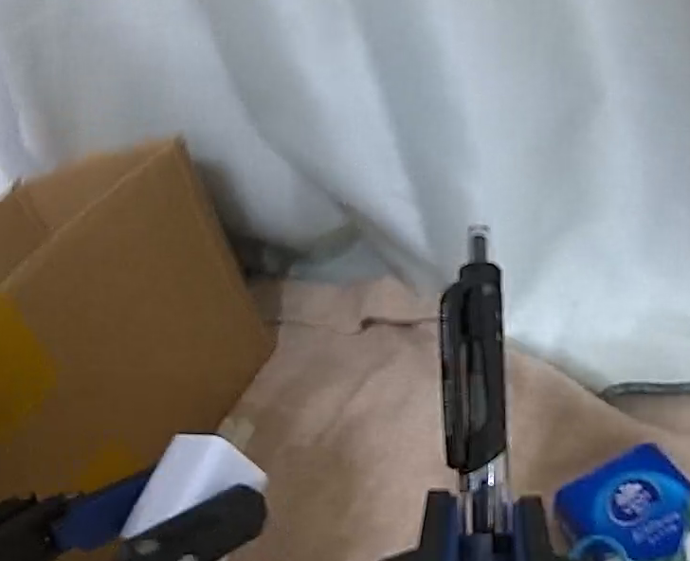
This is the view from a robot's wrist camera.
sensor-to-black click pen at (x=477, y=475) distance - 0.107 m.
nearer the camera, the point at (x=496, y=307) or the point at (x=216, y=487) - The point at (x=496, y=307).
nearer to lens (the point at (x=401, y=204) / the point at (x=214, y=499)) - The point at (x=214, y=499).
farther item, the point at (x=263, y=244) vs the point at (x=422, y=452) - The point at (x=263, y=244).
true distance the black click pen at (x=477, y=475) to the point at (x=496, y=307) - 0.039 m.
